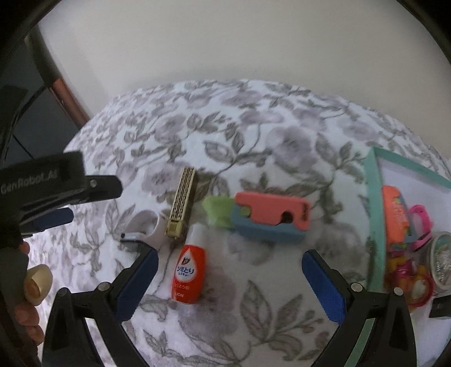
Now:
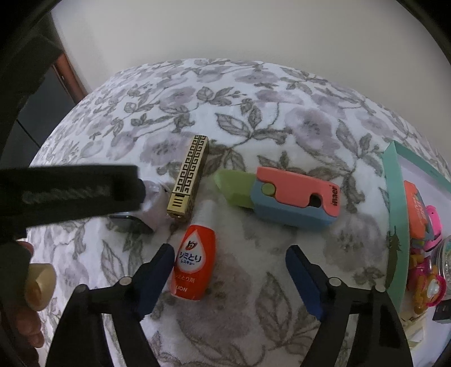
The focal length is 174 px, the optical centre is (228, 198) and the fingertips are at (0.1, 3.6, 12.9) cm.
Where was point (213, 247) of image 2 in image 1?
[203, 261]
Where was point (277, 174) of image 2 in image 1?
[252, 197]
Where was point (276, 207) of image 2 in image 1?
[252, 226]
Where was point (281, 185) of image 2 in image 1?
[256, 207]
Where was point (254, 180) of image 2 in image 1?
[233, 204]
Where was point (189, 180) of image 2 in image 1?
[181, 207]
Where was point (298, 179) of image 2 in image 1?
[271, 200]
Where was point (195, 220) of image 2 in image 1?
[188, 241]
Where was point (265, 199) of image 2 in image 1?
[243, 220]
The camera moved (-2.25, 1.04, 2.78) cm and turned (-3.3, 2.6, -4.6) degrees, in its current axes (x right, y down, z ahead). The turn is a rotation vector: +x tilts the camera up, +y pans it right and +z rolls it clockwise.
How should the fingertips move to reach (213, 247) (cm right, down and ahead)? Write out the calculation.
Match in image 1: (203, 261)
Lens distortion: too large to triangulate
Depth ≈ 11.8 cm
Right of the camera = (x - centre x) * depth / focal length = (213 - 228) * 11.8 / 174 = -1.0 cm
Down from the camera = (y - centre y) * depth / focal length = (247 - 198) * 11.8 / 174 = 3.3 cm
From the fingertips = (right, down, depth) - fingertips = (-1.0, 3.3, 11.8) - (0.1, 3.6, 12.9) = (-1.1, -0.3, -1.1) cm
Is that point where the fingertips would close? yes
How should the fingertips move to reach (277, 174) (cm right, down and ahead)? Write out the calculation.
Match in image 1: (252, 197)
Lens distortion: small
Without the rotation = (252, 197) rotated by (3.3, -2.6, 4.6) degrees = (244, 189)
Shift in x = 244 - 277 = -33 px
Pixels from centre = 244 - 228 = 16 px
Depth = (focal length * move right - pixels from centre * move ahead) / shift = (174 * (-2.25) - 16 * 2.78) / (-33) = (-391.5 - 44.48) / (-33) = -435.98 / (-33) = 13.2 cm
Right of the camera = (x - centre x) * depth / focal length = (277 - 228) * 13.2 / 174 = 3.7 cm
Down from the camera = (y - centre y) * depth / focal length = (174 - 198) * 13.2 / 174 = -1.8 cm
From the fingertips = (right, down, depth) - fingertips = (3.7, -1.8, 13.2) - (0.1, 3.6, 12.9) = (3.6, -5.4, 0.3) cm
Is that point where the fingertips would close? no
